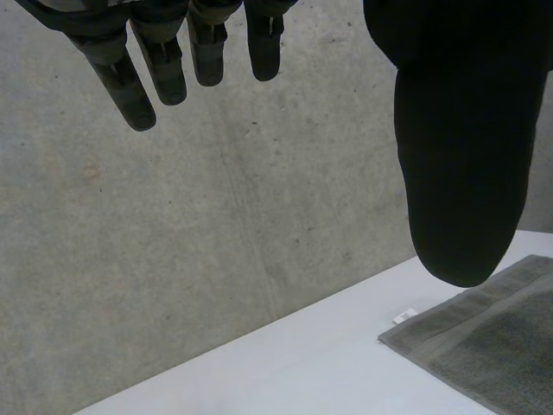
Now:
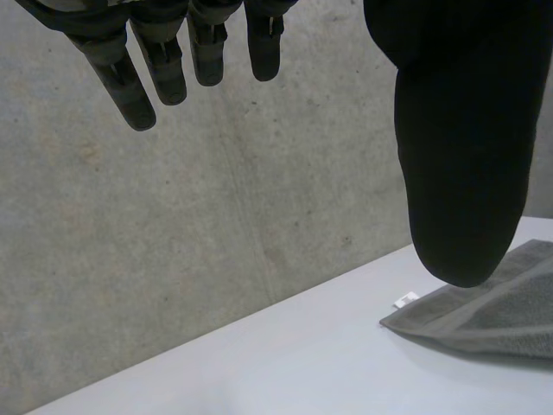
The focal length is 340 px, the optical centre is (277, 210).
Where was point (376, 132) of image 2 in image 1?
[374, 149]
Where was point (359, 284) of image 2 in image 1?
[360, 301]
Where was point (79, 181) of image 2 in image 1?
[84, 202]
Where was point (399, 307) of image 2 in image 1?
[398, 323]
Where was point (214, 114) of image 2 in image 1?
[216, 135]
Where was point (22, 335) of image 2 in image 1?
[26, 356]
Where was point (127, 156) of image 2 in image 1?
[130, 177]
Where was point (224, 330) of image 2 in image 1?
[226, 348]
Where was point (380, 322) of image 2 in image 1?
[379, 337]
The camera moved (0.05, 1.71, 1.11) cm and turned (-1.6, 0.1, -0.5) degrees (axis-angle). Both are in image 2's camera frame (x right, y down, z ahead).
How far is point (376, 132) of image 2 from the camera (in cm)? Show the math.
In image 1: (374, 149)
Lens distortion: small
Corrected for the turn = (374, 149) rotated by (1.6, -0.1, 0.5) degrees = (374, 140)
Disparity in y = 140 - 132 = 8 px, too small to triangulate
Estimated depth ≈ 80.9 cm
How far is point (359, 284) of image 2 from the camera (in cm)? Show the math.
In image 1: (360, 301)
Lens distortion: small
Corrected for the turn = (360, 301) rotated by (1.6, -0.1, 0.5) degrees = (358, 292)
Disparity in y = 292 - 284 = 8 px, too small to triangulate
Estimated depth ≈ 72.4 cm
